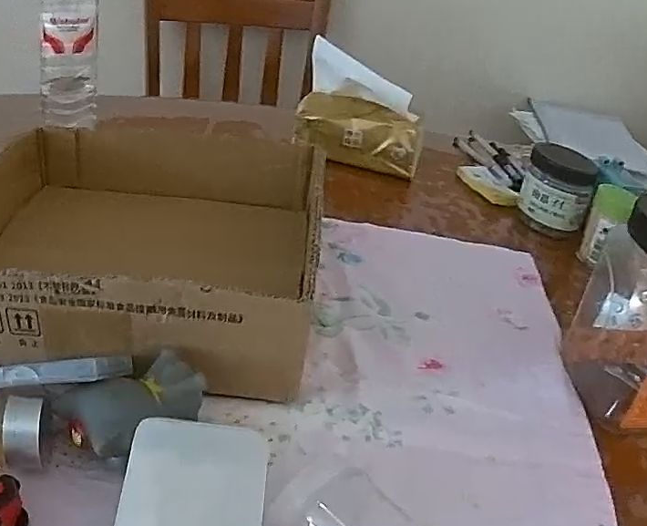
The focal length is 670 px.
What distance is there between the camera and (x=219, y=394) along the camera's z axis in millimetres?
388

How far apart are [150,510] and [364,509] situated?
0.094 m

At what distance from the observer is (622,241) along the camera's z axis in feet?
1.381

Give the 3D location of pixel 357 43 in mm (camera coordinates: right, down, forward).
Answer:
(88, -485, 1443)

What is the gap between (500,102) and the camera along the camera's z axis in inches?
59.57

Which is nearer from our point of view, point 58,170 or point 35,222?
point 35,222

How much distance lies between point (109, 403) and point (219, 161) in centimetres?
29.4

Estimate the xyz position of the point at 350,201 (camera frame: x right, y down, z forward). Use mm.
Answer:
(26, -59, 651)

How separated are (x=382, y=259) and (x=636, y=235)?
22.1 centimetres

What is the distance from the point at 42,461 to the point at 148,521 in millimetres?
84

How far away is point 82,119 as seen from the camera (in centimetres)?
69.3

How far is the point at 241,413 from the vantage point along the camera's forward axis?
386mm

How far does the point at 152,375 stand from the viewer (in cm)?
34.9

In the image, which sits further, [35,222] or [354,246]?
[354,246]

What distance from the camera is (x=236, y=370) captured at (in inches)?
14.91

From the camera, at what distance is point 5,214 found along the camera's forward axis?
50.1cm

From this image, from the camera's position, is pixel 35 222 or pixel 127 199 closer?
pixel 35 222
